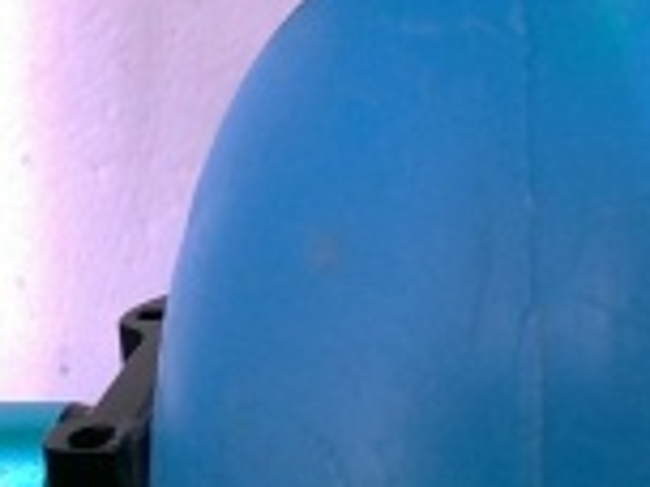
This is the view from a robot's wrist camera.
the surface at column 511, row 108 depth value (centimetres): 8
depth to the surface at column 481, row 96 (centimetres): 8
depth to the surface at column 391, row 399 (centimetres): 7
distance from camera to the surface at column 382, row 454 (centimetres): 7
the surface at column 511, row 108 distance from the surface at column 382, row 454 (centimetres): 3
